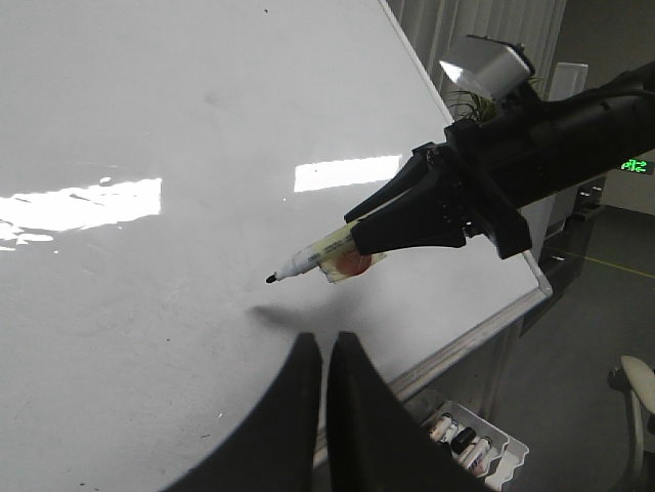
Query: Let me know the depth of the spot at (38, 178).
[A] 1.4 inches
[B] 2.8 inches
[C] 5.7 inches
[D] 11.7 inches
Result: D
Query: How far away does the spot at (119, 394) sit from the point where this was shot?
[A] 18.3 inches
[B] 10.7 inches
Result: B
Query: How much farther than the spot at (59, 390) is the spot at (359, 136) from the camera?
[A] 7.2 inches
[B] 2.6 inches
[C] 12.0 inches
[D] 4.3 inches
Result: C
